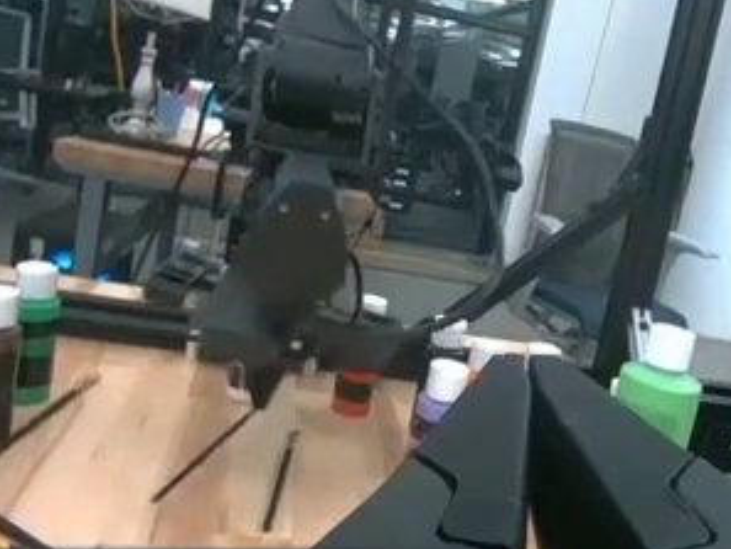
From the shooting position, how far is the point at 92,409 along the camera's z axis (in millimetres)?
618

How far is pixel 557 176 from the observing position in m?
2.990

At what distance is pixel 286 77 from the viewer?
19.31 inches

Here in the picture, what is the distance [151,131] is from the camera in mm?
2254

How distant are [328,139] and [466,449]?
444 mm

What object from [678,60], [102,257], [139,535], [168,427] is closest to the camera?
[139,535]

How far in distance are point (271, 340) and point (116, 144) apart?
1718mm

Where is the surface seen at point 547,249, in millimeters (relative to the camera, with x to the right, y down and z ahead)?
(180, -24, 769)

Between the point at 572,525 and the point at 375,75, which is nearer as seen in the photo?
the point at 572,525

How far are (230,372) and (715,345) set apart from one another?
4.192 metres

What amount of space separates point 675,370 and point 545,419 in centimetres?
41.0

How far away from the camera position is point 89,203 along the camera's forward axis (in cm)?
202.2

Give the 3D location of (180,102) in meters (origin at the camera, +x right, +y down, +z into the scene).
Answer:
(-0.543, -0.517, 2.453)

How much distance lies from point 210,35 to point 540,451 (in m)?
2.315

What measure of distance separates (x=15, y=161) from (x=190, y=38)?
9.695 ft

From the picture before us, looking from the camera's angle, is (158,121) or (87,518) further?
(158,121)

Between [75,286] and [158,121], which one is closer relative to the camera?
[75,286]

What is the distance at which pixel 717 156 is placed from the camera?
4.421 meters

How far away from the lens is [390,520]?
0.063m

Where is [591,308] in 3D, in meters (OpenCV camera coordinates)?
(0.772, 0.117, 2.646)

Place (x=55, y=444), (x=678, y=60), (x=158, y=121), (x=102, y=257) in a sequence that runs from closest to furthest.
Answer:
1. (x=55, y=444)
2. (x=678, y=60)
3. (x=102, y=257)
4. (x=158, y=121)

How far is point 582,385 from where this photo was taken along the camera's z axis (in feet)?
0.299

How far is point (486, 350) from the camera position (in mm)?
606
